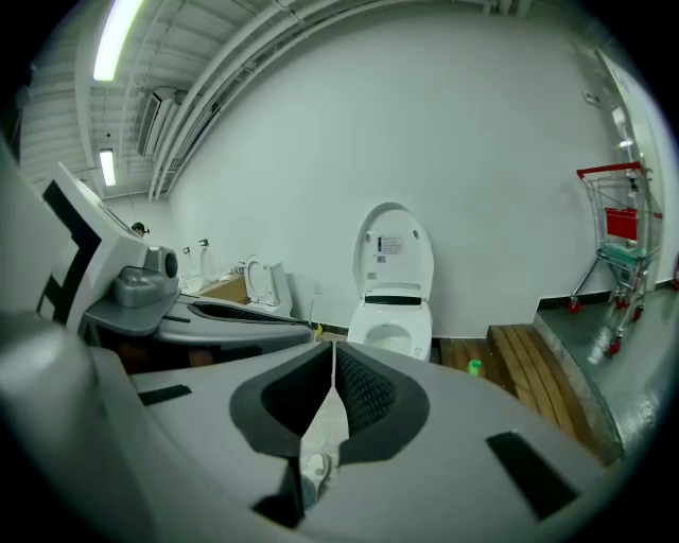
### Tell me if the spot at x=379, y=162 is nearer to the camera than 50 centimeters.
no

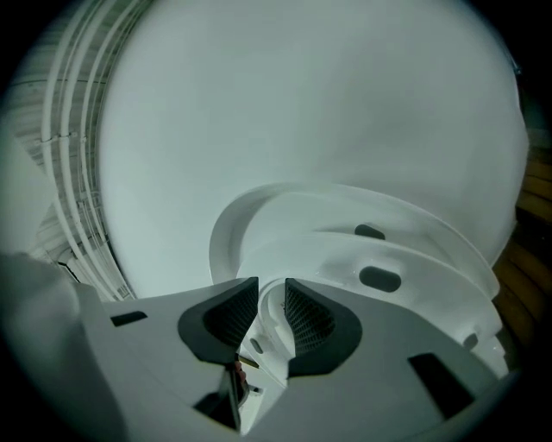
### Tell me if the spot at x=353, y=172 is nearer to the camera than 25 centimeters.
yes

